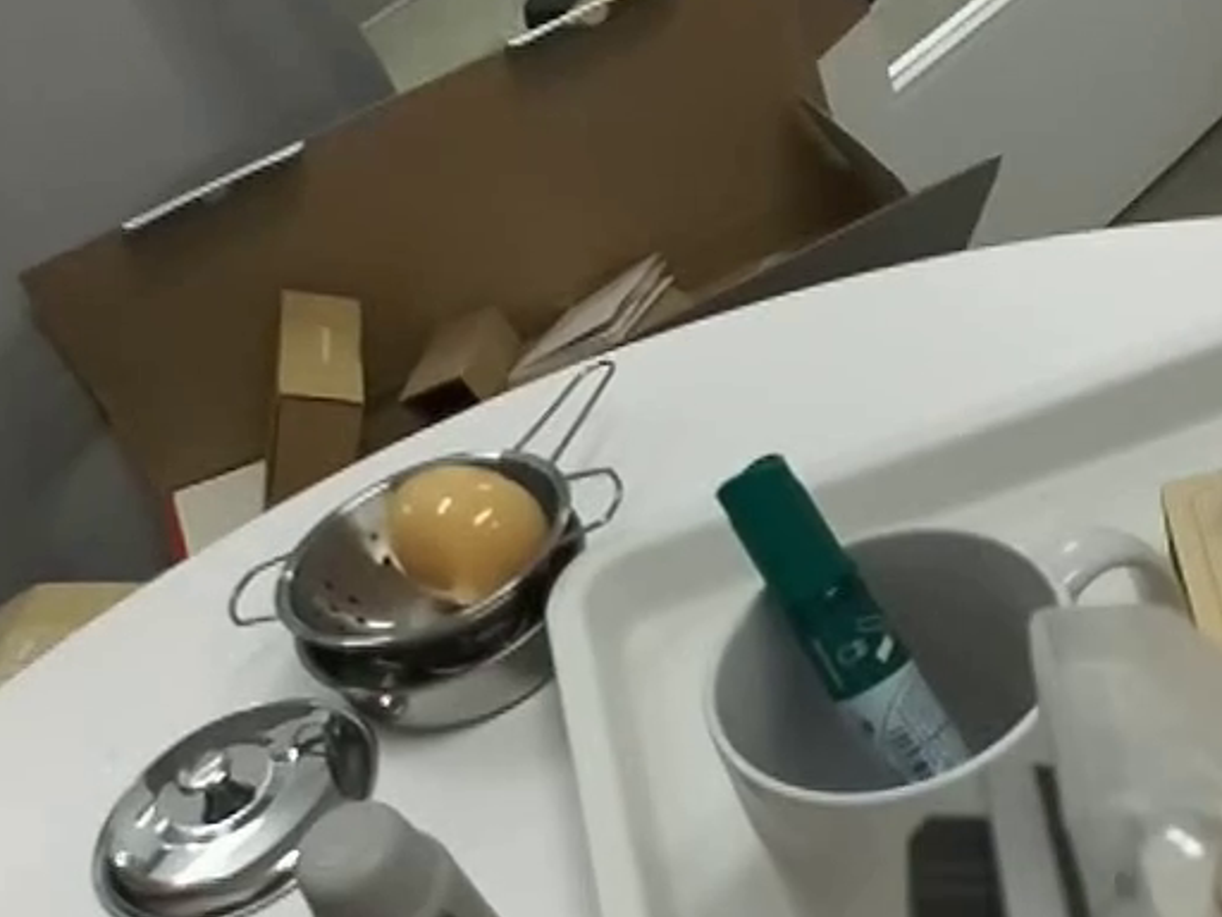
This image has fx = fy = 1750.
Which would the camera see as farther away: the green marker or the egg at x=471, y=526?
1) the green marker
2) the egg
2

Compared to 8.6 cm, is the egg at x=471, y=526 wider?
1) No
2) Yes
1

